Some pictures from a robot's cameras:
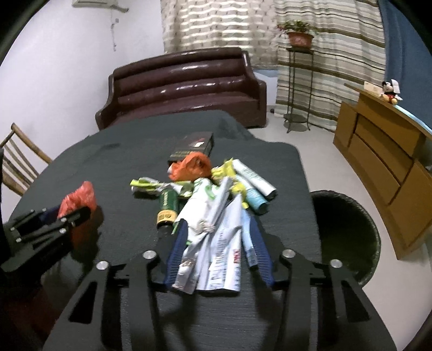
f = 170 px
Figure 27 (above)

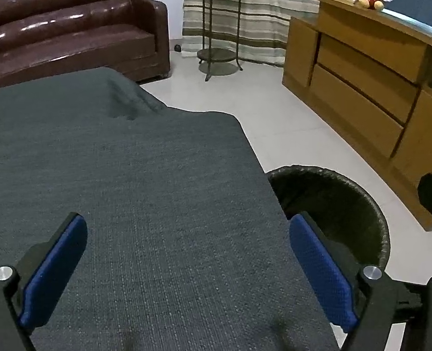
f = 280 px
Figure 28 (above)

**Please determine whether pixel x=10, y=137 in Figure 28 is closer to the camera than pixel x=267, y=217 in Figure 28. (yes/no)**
no

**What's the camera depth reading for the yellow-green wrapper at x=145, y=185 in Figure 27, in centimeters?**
I'd say 21.0 cm.

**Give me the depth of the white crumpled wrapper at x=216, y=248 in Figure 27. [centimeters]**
I'd estimate 13.5 cm.

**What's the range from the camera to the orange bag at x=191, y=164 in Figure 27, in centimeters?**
About 20.6 cm.

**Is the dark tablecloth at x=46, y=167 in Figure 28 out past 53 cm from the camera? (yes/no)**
no

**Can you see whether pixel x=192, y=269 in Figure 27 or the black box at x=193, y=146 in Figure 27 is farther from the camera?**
The black box at x=193, y=146 in Figure 27.

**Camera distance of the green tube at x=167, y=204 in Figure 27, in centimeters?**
It's roughly 17.9 cm from the lens.

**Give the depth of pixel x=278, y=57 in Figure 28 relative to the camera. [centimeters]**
I'd estimate 197.2 cm.

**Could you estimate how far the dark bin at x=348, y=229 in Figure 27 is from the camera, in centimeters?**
29.2 cm.

